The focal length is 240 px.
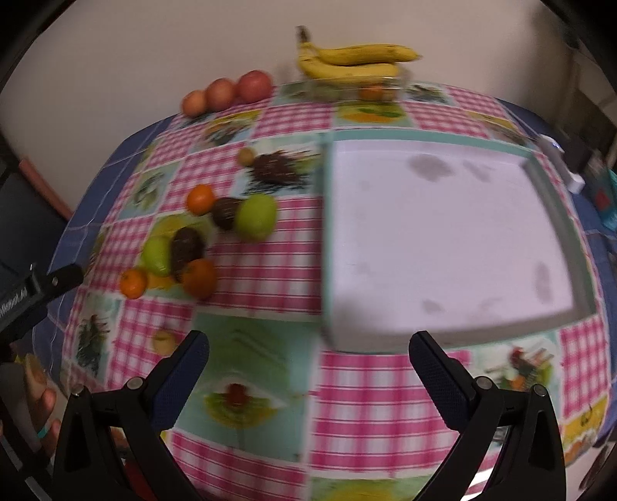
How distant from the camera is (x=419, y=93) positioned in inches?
12.94

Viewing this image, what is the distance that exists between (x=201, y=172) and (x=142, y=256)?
0.519ft

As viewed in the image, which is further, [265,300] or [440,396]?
[265,300]

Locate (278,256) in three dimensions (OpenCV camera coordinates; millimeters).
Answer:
(-26, -7, 215)

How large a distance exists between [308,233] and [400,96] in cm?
30.7

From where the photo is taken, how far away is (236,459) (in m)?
0.132

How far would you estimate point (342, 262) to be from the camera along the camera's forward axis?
19.7 cm

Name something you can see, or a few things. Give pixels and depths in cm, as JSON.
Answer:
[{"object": "tray", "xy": [444, 235], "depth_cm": 19.1}]

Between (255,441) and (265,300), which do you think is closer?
(255,441)

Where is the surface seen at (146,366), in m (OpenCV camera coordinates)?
(-0.163, 0.103, 0.182)

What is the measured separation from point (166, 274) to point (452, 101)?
539mm

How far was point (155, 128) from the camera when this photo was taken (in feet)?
1.545

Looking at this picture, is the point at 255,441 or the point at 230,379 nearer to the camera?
the point at 255,441

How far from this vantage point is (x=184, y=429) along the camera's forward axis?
14.8 cm

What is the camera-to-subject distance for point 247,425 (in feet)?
0.485

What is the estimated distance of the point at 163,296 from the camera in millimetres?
218

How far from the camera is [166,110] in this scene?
472 millimetres

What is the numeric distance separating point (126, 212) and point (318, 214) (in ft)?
1.089
